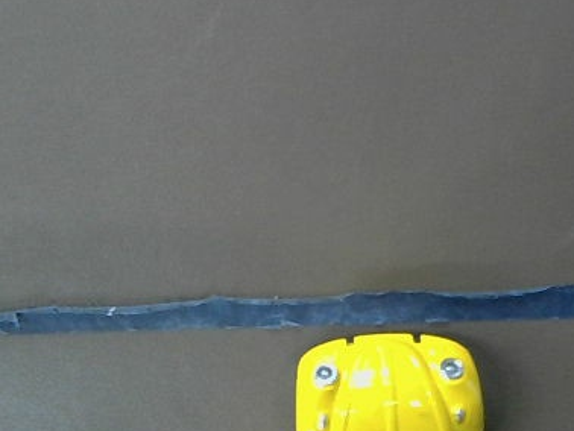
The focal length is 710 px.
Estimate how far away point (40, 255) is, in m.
0.189
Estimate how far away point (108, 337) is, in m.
0.194
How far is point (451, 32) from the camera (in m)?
0.174
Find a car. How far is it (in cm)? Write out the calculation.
Pixel: (389, 402)
Opposite edges: (296, 428), (483, 428)
Apparent size = 483 - 296 = 187 px
Real size ≈ 4.7 cm
Distance = focal length × real size / apparent size = 710 × 4.7 / 187 = 17.8 cm
